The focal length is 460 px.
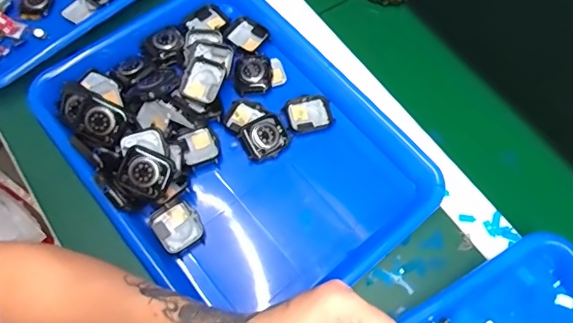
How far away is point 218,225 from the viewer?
0.408 m

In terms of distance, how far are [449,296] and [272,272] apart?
0.146 metres

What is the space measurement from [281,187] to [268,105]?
0.084 meters

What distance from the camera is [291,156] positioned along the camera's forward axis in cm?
43.7

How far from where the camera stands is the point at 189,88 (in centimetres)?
44.1

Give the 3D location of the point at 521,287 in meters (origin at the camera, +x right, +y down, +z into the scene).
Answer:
(0.201, 0.108, 0.391)

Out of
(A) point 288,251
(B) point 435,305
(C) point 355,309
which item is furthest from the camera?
(A) point 288,251

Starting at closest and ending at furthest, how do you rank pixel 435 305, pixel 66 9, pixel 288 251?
pixel 435 305 < pixel 288 251 < pixel 66 9

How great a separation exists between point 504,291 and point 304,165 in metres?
0.205

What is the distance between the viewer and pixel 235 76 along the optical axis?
456 millimetres

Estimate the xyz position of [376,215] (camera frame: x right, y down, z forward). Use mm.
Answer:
(81, 49, 415)

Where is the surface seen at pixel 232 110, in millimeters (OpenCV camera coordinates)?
(-53, -50, 446)

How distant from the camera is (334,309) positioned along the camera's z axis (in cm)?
26.9

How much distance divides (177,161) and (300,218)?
0.398 ft

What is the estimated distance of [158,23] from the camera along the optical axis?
1.550 feet

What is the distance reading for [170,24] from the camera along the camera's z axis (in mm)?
477

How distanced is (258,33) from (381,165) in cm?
19.8

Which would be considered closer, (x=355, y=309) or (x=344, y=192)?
(x=355, y=309)

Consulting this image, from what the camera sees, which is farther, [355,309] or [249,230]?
[249,230]

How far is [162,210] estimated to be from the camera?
401 mm

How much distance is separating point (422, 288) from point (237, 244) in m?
0.165

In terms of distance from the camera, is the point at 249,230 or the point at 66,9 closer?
the point at 249,230

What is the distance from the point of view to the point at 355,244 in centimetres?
40.5
